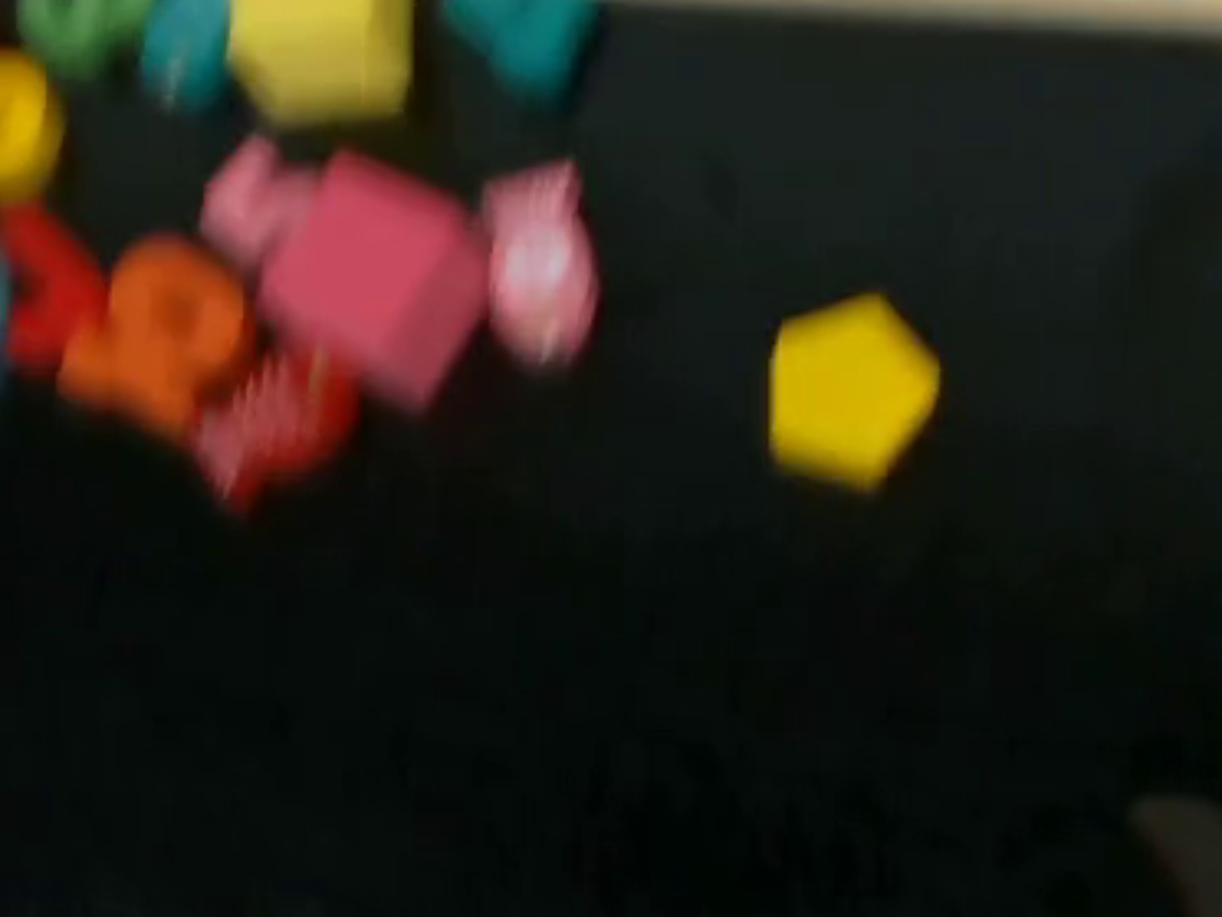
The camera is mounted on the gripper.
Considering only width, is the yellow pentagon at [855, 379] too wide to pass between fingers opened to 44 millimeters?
no
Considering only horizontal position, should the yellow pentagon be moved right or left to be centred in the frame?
left
